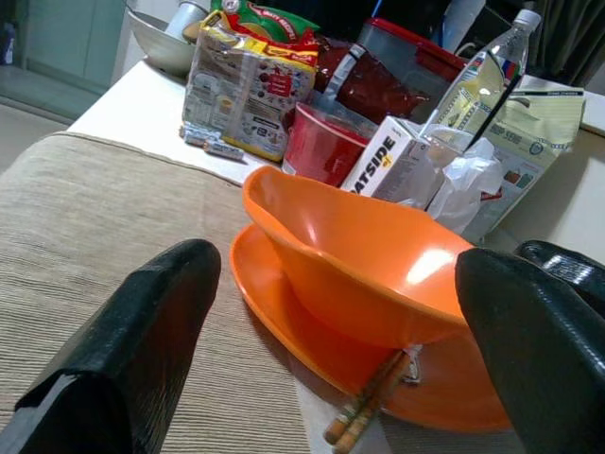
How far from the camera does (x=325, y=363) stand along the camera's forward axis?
0.209m

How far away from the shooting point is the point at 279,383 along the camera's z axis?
20.0 centimetres

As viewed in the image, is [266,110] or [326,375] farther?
[266,110]

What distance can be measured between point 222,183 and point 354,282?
243mm

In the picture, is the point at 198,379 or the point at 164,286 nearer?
the point at 164,286

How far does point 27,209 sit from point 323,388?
205 mm

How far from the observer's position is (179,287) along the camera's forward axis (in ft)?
0.249

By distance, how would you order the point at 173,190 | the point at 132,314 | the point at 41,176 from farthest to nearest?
the point at 173,190, the point at 41,176, the point at 132,314

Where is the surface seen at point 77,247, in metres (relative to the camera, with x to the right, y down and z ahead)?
(-0.132, 0.011, 0.221)

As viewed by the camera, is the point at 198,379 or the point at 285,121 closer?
the point at 198,379

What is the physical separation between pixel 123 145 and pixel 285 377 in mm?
270

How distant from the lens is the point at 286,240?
0.582 ft

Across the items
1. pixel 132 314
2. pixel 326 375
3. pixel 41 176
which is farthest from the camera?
pixel 41 176

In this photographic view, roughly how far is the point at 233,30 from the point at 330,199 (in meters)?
0.292

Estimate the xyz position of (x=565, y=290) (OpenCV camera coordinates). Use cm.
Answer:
(4.9, 1.2, 7.0)

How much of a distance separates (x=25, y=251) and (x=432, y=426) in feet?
0.770

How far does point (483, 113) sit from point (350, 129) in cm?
15.8

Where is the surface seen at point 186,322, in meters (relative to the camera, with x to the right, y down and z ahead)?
(-0.025, 0.020, 0.082)

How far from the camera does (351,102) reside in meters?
0.518

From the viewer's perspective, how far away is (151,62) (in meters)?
0.662

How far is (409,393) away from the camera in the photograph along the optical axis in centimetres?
22.2

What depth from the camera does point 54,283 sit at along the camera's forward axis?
194 millimetres

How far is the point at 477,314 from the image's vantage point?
0.298 feet
